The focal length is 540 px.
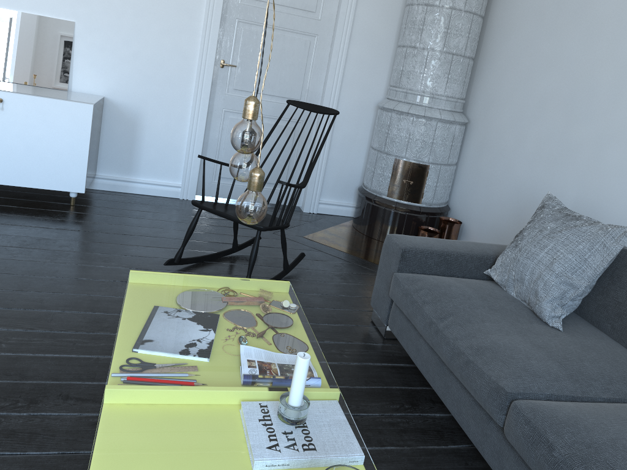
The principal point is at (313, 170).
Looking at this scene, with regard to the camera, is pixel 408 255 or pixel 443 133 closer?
pixel 408 255

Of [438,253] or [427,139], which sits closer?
[438,253]

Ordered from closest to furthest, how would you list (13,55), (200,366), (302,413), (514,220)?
(302,413), (514,220), (13,55), (200,366)

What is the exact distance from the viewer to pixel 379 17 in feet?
14.6

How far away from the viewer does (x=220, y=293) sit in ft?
33.2

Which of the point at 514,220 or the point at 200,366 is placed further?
the point at 200,366

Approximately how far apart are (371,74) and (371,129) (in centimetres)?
47

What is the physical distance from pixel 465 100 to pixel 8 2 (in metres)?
3.49

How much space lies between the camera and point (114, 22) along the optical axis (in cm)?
399

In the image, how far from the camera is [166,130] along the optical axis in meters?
4.25

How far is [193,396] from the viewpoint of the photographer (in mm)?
9691

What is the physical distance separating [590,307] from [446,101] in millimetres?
2082

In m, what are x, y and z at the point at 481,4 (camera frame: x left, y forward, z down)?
(-1.25, 4.01, -1.24)

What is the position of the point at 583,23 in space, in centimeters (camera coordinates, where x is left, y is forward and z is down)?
(-160, 320, -87)

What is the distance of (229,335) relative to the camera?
10207 millimetres

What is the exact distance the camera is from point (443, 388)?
2.06 m

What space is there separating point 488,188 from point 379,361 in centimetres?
192

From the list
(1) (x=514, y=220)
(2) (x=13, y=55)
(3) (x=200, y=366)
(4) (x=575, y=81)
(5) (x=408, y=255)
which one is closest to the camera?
(5) (x=408, y=255)

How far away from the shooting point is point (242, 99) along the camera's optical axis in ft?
14.4

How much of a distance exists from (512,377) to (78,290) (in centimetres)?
195

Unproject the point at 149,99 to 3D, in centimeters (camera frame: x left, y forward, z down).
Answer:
(127, 417, -55)

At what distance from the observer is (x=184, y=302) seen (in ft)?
31.9

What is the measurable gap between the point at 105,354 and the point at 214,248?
136 cm
